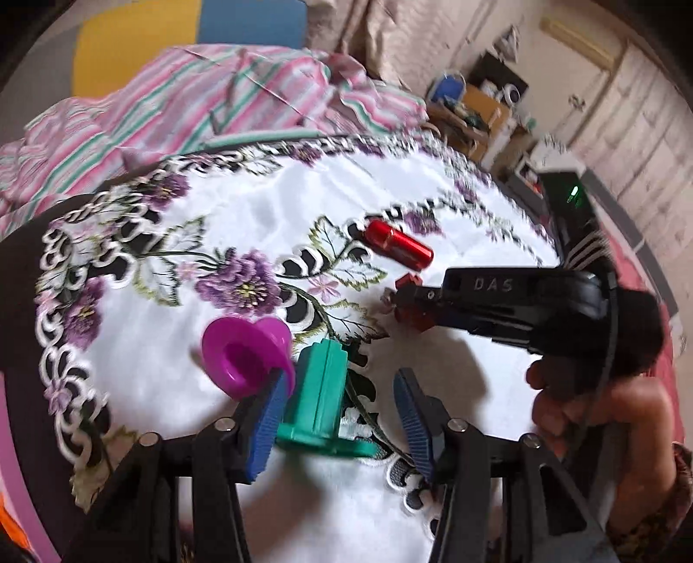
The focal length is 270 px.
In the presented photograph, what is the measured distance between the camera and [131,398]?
4.70 inches

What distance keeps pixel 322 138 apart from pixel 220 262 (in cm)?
30.0

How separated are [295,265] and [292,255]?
12mm

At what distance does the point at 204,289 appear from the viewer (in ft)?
0.57

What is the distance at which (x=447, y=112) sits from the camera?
1.26 meters

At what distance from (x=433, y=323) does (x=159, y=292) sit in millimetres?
209

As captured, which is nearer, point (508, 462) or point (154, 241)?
point (508, 462)

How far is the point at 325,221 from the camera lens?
10.16 inches

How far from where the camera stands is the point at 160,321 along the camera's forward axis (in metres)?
0.15

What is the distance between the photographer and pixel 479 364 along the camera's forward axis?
210mm

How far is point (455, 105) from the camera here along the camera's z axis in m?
1.26

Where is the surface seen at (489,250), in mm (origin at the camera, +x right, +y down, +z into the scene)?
(211, -75, 332)

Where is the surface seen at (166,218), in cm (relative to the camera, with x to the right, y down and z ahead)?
(-16.0, -7.7, 19.8)

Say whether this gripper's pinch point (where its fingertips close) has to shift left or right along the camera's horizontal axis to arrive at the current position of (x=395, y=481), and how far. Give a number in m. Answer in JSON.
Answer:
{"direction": "right", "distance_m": 0.035}

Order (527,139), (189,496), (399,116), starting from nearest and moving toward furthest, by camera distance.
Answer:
1. (189,496)
2. (399,116)
3. (527,139)

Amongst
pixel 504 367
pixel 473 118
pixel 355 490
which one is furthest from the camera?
pixel 473 118

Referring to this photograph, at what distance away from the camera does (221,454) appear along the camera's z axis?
2.44 inches

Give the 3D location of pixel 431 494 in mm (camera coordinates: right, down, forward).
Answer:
(60, 127, 135)

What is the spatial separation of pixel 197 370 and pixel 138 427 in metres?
0.06

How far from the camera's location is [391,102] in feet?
1.59

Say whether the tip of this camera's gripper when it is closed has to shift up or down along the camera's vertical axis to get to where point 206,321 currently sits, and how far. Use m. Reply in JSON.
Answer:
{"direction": "up", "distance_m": 0.022}

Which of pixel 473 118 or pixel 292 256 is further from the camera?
pixel 473 118

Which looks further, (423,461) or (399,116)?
(399,116)

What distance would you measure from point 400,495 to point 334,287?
16.2cm

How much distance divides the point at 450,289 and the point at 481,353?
0.422ft

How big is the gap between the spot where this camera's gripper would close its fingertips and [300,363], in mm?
26

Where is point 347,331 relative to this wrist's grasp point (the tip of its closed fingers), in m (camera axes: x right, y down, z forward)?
(0.005, -0.013, 0.063)
